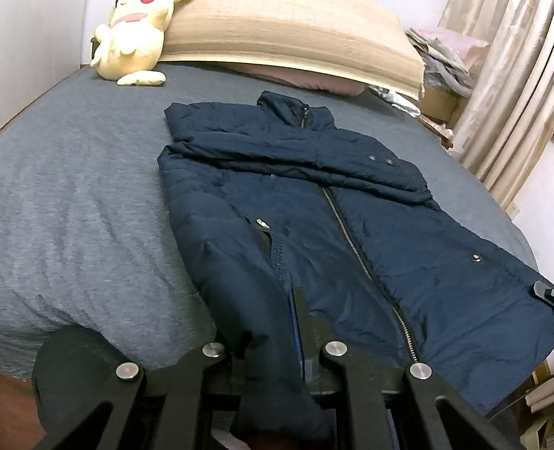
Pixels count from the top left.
Quick one: depth of the point at x=314, y=50 in mm? Number only. -> 739
Tell me which of the point at x=168, y=159 and the point at x=365, y=143 is more distant from the lens. -> point at x=365, y=143
Let me know the depth of the point at x=104, y=311. Use mm. Number only. -> 194
quick check: the point at x=122, y=247 or the point at x=300, y=136 closer to cam? -> point at x=122, y=247
What's the distance to the point at x=360, y=254 from the camera position in mm? Number only. -> 298
